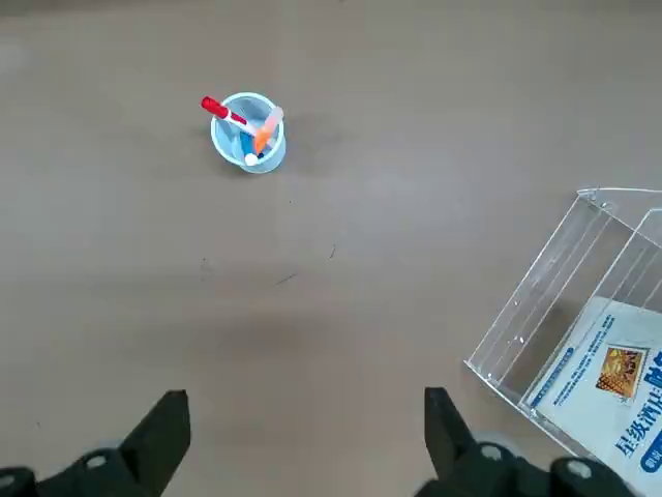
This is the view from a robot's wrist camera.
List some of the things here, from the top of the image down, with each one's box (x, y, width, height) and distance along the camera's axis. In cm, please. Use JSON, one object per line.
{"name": "light blue cup", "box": [211, 92, 74, 82], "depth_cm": 52.4}
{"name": "red marker", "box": [201, 96, 74, 52], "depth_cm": 48.1}
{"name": "orange marker", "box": [253, 107, 30, 47], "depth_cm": 50.8}
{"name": "blue marker", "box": [240, 131, 24, 36], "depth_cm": 53.3}
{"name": "clear acrylic file holder", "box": [465, 188, 197, 291], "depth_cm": 60.5}

